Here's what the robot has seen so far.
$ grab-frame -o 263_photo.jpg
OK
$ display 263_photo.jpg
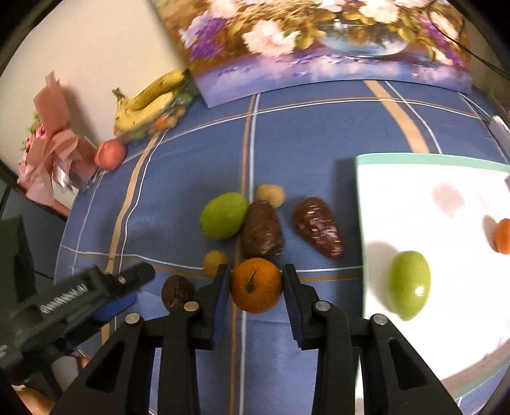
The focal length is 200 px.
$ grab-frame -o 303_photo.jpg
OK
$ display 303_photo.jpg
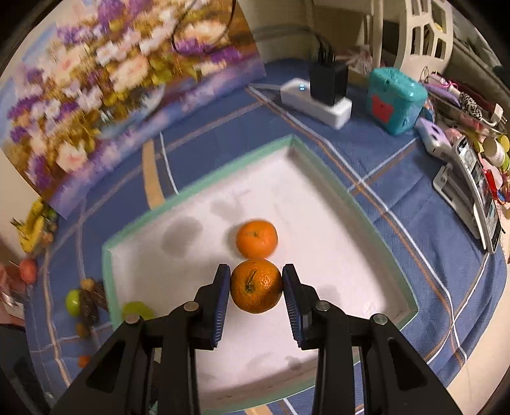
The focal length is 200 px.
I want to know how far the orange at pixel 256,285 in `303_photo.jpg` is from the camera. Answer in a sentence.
The camera sees the orange at pixel 256,285 in `303_photo.jpg` at a depth of 0.106 m.
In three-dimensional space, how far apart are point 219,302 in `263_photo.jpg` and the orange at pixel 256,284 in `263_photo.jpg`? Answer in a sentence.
The segment joining point 219,302 in `263_photo.jpg` and the orange at pixel 256,284 in `263_photo.jpg` has a length of 0.028 m.
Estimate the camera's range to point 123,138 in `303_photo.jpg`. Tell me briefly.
The depth of point 123,138 in `303_photo.jpg` is 0.299 m.
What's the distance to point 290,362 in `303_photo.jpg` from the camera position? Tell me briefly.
From the lens, point 290,362 in `303_photo.jpg` is about 0.145 m away.
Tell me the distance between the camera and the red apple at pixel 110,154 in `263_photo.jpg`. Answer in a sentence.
From the lens, the red apple at pixel 110,154 in `263_photo.jpg` is about 0.342 m away.
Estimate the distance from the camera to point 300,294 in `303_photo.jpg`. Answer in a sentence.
From where the picture was taken, point 300,294 in `303_photo.jpg` is about 0.086 m away.
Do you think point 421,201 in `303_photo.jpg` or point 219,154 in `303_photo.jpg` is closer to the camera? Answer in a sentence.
Of point 219,154 in `303_photo.jpg` and point 421,201 in `303_photo.jpg`, the one nearer the lens is point 421,201 in `303_photo.jpg`.
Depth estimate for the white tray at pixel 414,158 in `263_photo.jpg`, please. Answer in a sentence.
From where the picture was taken, the white tray at pixel 414,158 in `263_photo.jpg` is about 0.135 m away.
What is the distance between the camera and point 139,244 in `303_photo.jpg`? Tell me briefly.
Point 139,244 in `303_photo.jpg` sits 0.231 m from the camera.
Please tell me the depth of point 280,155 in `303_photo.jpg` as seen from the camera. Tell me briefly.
The camera depth at point 280,155 in `303_photo.jpg` is 0.230 m.
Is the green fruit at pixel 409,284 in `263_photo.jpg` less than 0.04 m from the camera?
No.
